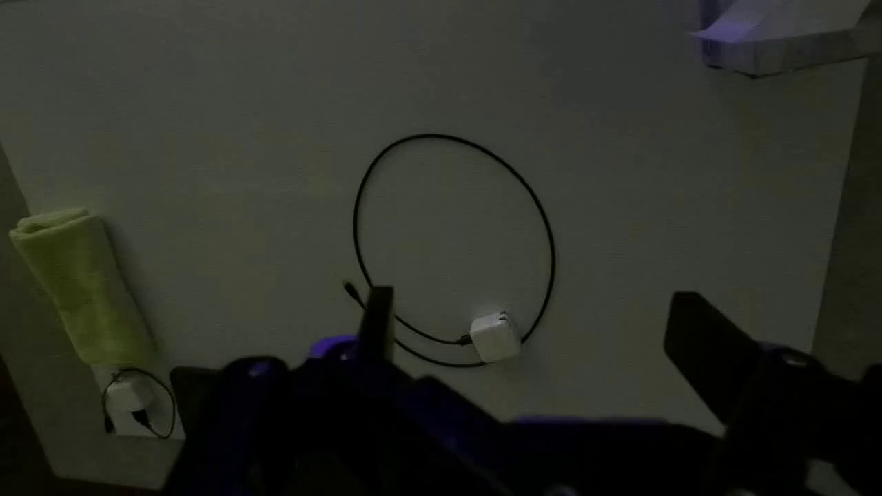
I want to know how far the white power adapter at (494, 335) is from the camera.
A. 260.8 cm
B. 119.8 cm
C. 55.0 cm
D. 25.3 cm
C
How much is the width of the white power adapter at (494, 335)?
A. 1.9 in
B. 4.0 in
A
